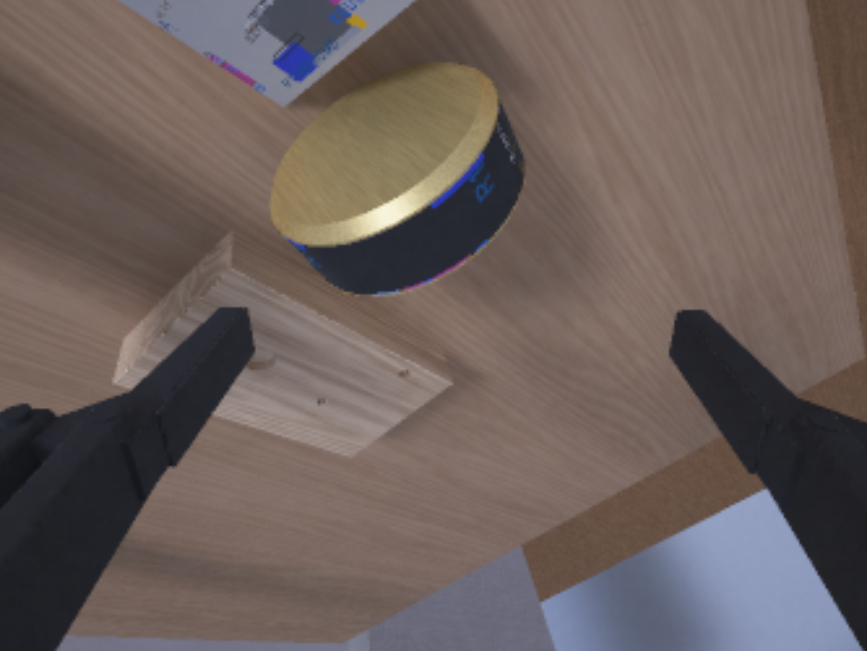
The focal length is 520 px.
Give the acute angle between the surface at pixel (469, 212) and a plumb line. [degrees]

66

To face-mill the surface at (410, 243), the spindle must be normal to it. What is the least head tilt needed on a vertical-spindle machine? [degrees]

2

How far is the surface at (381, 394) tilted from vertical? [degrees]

90

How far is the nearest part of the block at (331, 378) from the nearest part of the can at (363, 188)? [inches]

1.4

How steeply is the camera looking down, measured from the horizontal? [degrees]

41

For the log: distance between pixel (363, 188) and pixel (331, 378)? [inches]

5.8

